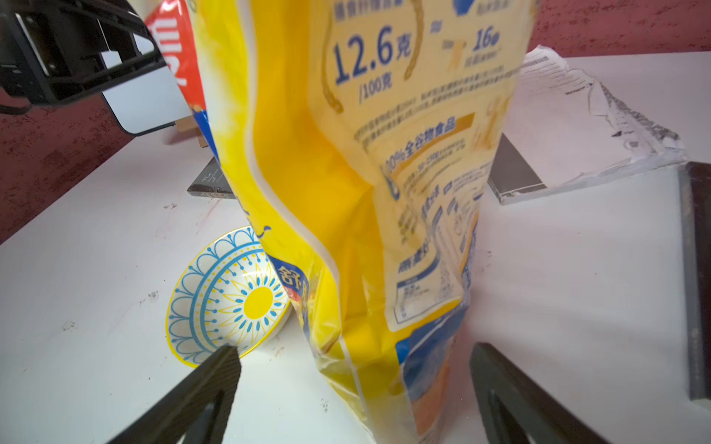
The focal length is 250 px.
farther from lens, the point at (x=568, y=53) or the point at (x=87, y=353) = point at (x=568, y=53)
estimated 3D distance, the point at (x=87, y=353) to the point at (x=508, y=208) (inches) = 19
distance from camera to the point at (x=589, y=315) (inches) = 8
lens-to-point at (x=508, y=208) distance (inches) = 10
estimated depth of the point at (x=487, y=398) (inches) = 3
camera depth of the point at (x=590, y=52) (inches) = 16
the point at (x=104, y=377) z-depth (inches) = 10
